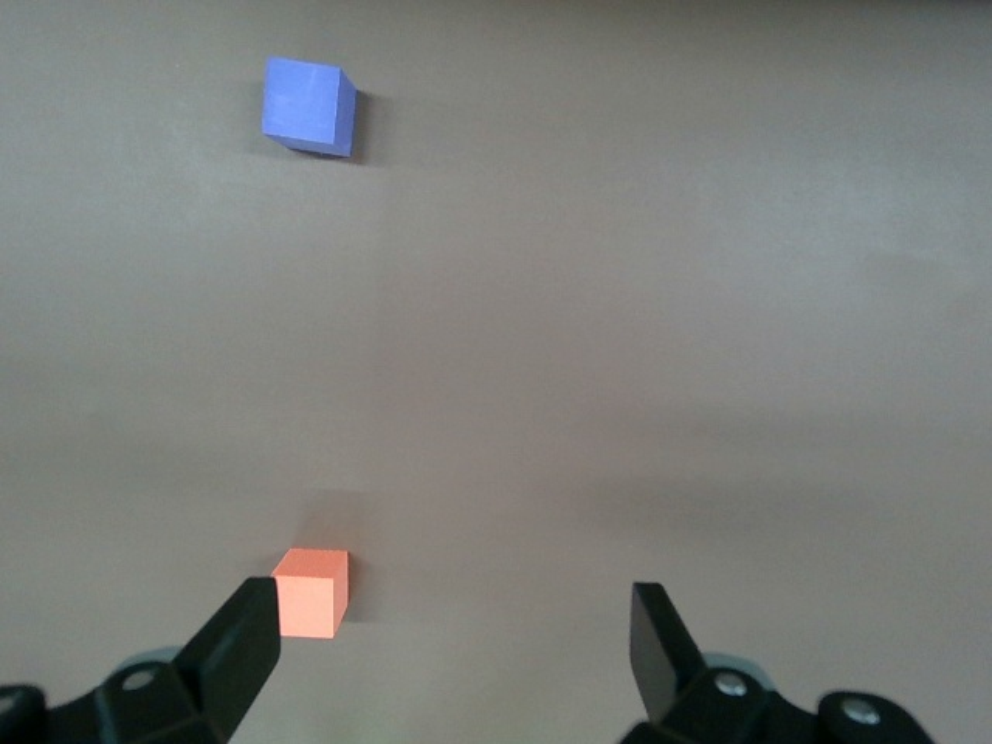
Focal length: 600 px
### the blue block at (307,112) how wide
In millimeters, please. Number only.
74

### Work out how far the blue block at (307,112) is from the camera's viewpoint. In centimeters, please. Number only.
49.8

